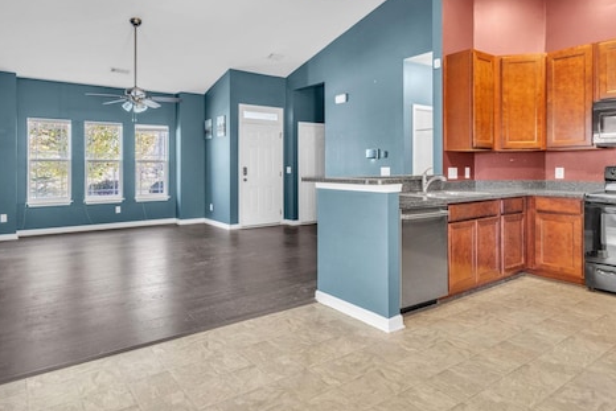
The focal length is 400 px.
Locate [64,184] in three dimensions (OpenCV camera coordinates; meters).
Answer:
(-4.46, -0.39, 6.91)

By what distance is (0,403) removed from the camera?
1975 millimetres

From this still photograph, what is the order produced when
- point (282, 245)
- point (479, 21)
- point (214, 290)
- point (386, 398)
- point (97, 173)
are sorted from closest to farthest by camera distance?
point (386, 398) → point (214, 290) → point (479, 21) → point (282, 245) → point (97, 173)

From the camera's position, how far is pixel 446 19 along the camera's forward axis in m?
4.25

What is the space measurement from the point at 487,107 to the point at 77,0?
4725 millimetres

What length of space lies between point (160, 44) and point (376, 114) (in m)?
3.37

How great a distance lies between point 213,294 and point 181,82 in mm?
5046

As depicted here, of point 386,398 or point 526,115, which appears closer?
point 386,398

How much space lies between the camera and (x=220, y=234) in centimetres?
685

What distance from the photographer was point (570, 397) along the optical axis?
7.29ft

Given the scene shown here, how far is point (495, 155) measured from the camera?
472 centimetres

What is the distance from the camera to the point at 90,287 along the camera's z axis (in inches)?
151

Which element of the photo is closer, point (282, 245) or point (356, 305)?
point (356, 305)

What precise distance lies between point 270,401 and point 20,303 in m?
2.65

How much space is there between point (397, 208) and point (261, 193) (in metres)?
5.06

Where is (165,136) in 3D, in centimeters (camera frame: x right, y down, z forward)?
(-296, -144, 795)

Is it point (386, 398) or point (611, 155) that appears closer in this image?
point (386, 398)

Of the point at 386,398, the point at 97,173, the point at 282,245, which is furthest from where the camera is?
the point at 97,173

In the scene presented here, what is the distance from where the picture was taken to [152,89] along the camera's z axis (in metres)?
7.48

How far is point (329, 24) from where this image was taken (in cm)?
592

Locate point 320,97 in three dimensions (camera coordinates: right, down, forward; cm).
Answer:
(25, -229, 824)

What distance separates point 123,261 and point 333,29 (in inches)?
181

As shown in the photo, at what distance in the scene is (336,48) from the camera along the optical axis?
6.54 meters
